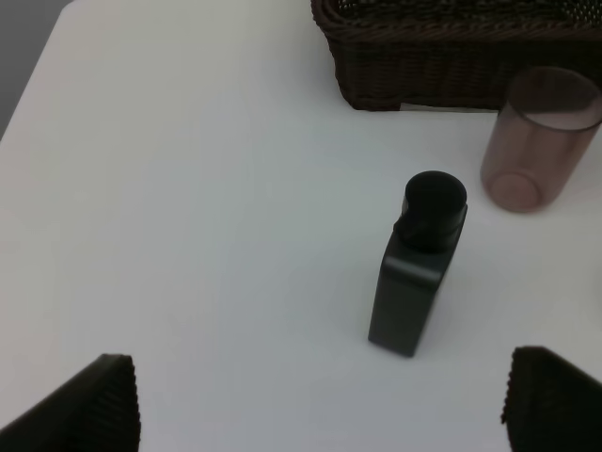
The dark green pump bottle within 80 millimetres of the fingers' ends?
Nope
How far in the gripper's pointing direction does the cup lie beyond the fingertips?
267 millimetres
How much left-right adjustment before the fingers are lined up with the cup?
Right by 153 millimetres
